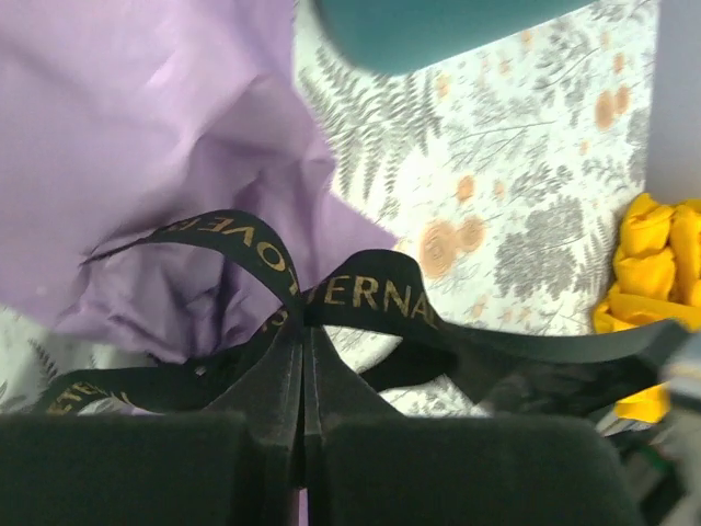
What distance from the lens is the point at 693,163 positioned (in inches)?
24.01

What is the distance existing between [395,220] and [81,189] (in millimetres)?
232

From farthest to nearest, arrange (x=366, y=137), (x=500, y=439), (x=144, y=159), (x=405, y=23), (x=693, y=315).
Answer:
(x=693, y=315) > (x=366, y=137) > (x=405, y=23) > (x=144, y=159) > (x=500, y=439)

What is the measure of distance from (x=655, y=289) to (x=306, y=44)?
0.476 m

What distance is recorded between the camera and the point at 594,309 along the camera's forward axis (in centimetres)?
55.6

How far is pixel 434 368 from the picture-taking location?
22.1 centimetres

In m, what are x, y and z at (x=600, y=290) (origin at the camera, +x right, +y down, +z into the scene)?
(0.286, 0.032, 0.561)

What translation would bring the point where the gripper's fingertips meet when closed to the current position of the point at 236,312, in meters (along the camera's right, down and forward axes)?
(-0.039, 0.003, 0.065)

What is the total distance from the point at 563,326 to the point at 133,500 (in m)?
0.545

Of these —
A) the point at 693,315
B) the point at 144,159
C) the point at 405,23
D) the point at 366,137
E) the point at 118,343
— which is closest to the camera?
the point at 144,159

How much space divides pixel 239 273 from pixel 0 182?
101 millimetres

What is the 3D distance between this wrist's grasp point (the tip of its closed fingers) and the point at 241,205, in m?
0.094

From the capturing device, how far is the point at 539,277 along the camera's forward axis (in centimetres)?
47.2

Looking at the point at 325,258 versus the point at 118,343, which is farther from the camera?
the point at 325,258

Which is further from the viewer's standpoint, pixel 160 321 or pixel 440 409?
pixel 440 409

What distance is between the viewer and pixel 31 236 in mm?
142

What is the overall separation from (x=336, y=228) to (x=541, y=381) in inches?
5.07

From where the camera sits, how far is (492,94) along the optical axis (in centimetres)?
39.0

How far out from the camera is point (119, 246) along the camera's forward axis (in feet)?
0.523

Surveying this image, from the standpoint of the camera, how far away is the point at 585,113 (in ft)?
1.598

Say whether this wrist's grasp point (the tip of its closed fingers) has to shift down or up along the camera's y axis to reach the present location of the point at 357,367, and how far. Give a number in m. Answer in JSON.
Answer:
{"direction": "down", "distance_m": 0.054}

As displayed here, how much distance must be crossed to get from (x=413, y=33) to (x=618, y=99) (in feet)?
1.232

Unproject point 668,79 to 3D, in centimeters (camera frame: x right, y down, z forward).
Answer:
(38.2, -22.1, 59.7)

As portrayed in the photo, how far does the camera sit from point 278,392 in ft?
0.281

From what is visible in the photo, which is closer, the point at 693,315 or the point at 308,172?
the point at 308,172

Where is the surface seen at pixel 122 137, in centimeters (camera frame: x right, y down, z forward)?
(-6.8, -3.7, 13.4)

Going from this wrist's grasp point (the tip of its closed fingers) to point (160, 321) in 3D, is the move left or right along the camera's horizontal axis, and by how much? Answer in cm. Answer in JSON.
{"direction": "left", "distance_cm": 6.8}
